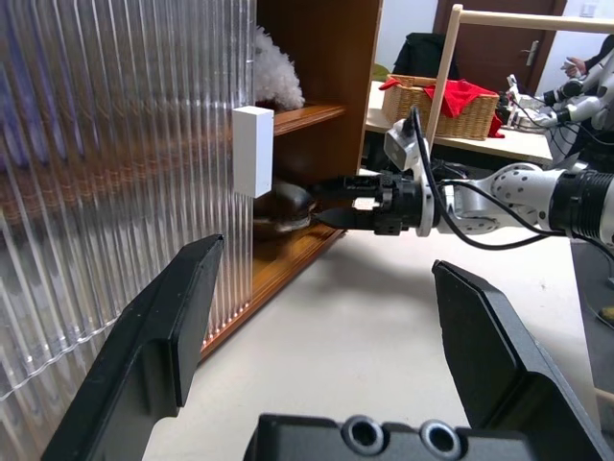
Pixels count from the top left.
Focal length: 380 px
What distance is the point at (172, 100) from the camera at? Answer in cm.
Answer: Approximately 19.1 cm.
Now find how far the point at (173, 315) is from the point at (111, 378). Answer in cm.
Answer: Approximately 1.4 cm.
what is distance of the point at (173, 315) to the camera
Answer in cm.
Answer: Approximately 7.1 cm.
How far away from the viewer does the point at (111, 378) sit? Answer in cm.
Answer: Approximately 6.1 cm.
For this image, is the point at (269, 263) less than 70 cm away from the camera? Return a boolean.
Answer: True
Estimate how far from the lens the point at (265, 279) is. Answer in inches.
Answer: Approximately 13.8 in.
